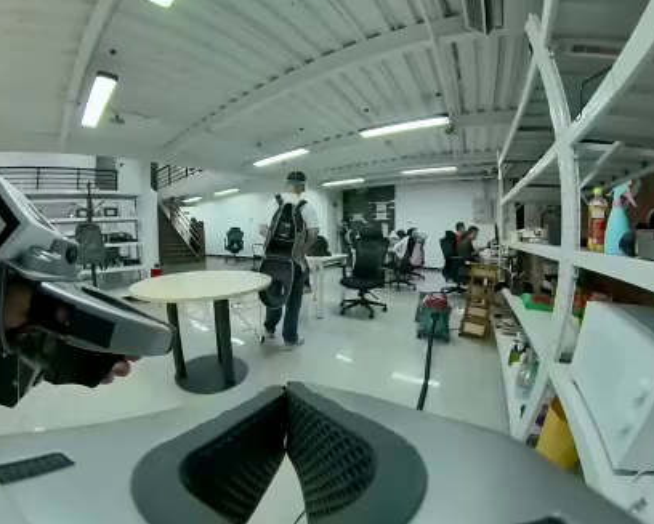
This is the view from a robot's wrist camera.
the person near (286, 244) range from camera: 7.0 ft
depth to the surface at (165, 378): 5.0 ft
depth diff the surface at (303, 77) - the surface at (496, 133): -5.4 ft
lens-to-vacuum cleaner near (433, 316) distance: 8.0 ft
